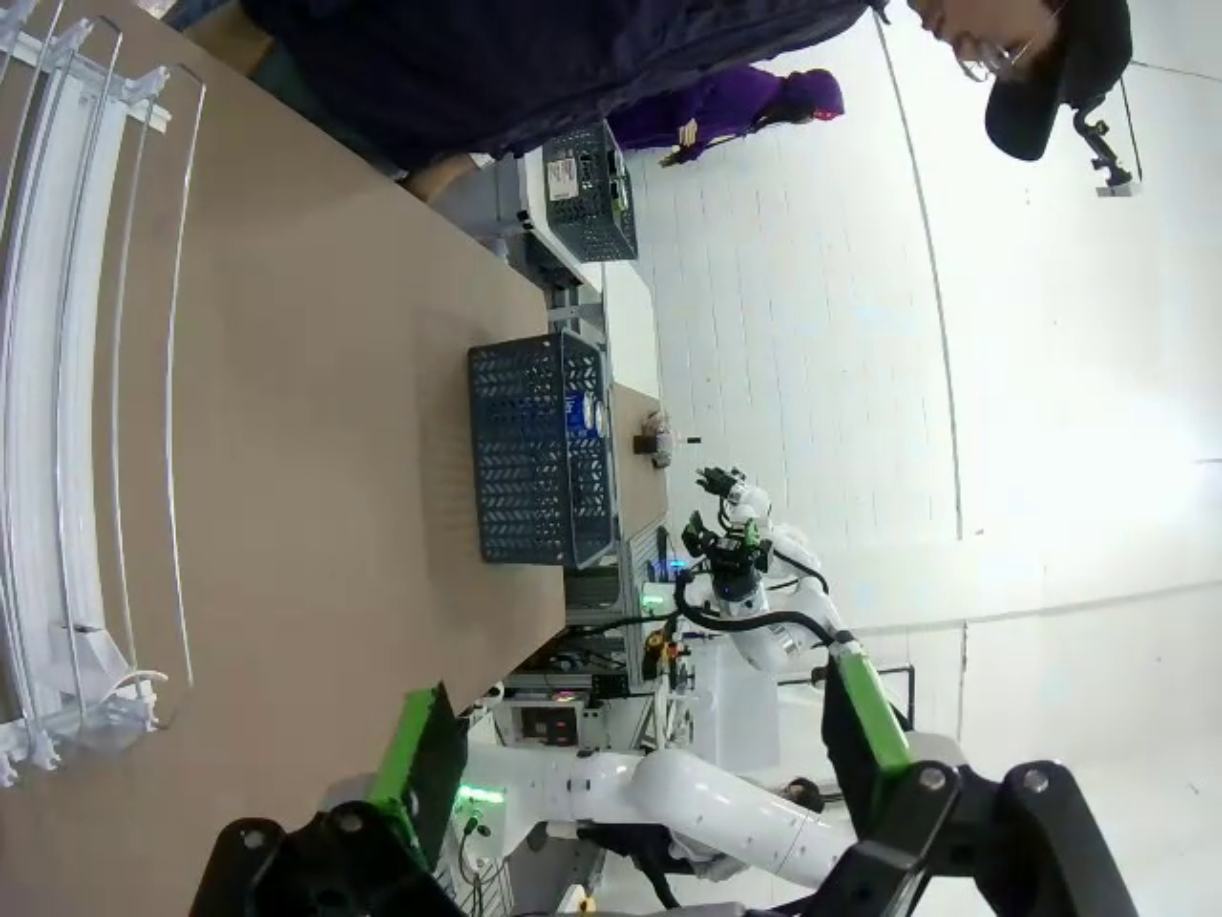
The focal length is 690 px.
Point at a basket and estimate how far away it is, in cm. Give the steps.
Location: (518, 459)
Opposite edges: (533, 337), (549, 563)
Size in the image = √((549 - 533)² + (563 - 337)²) = 227 px
True size ≈ 28.4 cm
Depth = focal length · true size / size in the image = 690 · 28.4 / 227 = 86.3 cm
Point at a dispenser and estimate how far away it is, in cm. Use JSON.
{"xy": [77, 383], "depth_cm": 29.1}
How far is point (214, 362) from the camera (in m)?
0.416
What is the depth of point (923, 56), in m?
3.704
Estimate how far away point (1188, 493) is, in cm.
333.2
